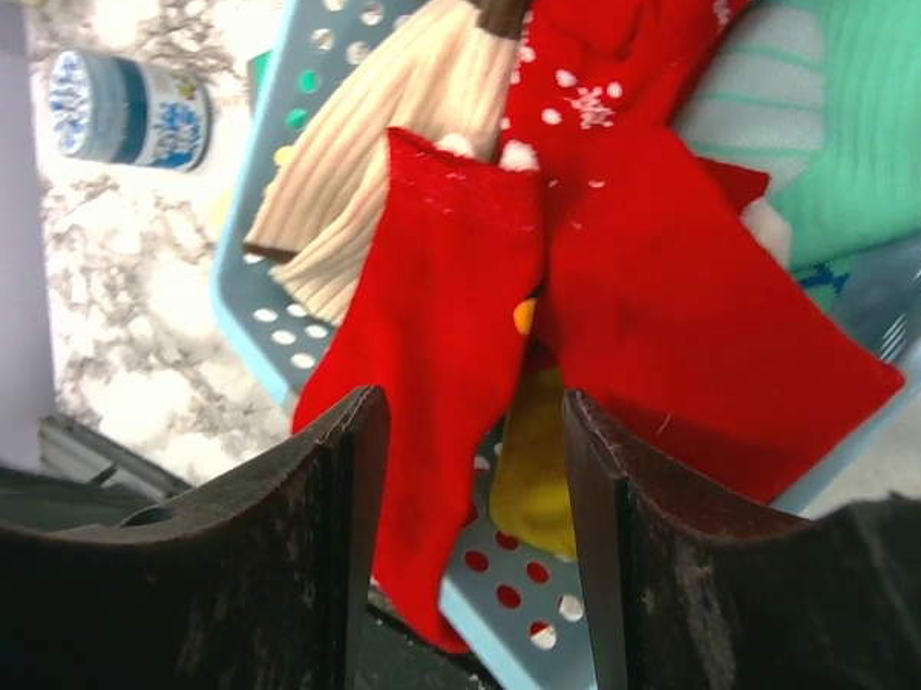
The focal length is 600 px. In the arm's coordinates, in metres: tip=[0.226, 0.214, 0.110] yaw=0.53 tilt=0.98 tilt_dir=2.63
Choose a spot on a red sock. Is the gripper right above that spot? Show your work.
Red sock: at (431, 333)
Where the gripper would land: (640, 361)
Offset right in the picture ≈ -0.035 m
Offset up in the picture ≈ 0.015 m
Picture right, in the arm's axes = (cos(yaw), sin(yaw)) = (cos(0.53), sin(0.53)) = (0.863, 0.506)
Picture up, in the arm's axes = (-sin(yaw), cos(yaw)) = (-0.506, 0.863)
Move = offset right * picture right + offset up * picture up = -0.035 * (0.863, 0.506) + 0.015 * (-0.506, 0.863) = (-0.038, -0.005) m
Target = tip + move = (0.226, 0.214) + (-0.038, -0.005) = (0.188, 0.209) m
Distance to move = sqrt((-0.038)^2 + (-0.005)^2) = 0.038 m
Lined up (within 0.02 m)? 0.038 >= 0.02, so no
